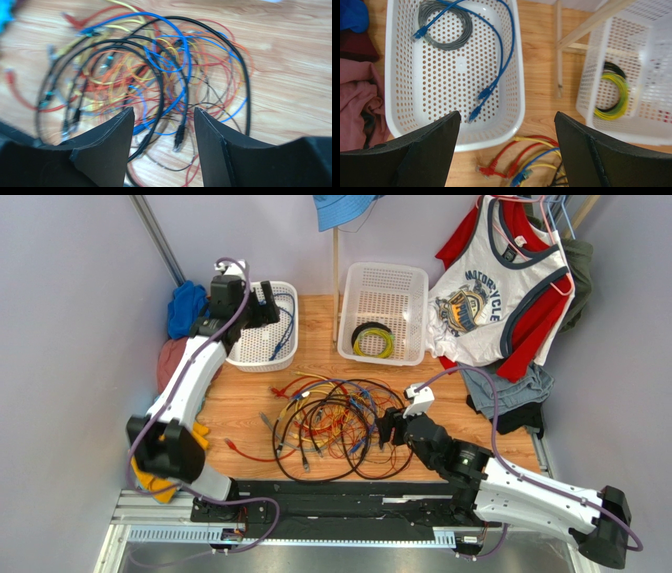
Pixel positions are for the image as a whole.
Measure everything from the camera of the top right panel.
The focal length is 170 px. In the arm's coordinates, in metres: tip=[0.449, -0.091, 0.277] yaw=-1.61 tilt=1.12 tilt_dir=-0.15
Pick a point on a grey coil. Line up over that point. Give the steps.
Grey coil: pixel (443, 23)
Spot straight below the gripper: (482, 127)
Offset right in the picture: about -0.104 m
Offset up in the picture: about 0.235 m
Picture right, in the arm's axes = (cos(yaw), sin(yaw)) = (cos(-1.61), sin(-1.61)) = (-0.039, -0.999)
Picture up, in the arm's axes = (-sin(yaw), cos(yaw)) = (0.999, -0.039)
Move = offset right * picture right + offset up * picture up = -0.104 * (-0.039, -0.999) + 0.235 * (0.999, -0.039) = (0.239, 0.095) m
New position = tip + move = (0.449, -0.091) + (0.239, 0.095) = (0.688, 0.004) m
Distance to move = sqrt(0.239^2 + 0.095^2) = 0.257 m
Lined up to begin with (within 0.02 m)? 0.257 >= 0.02, so no
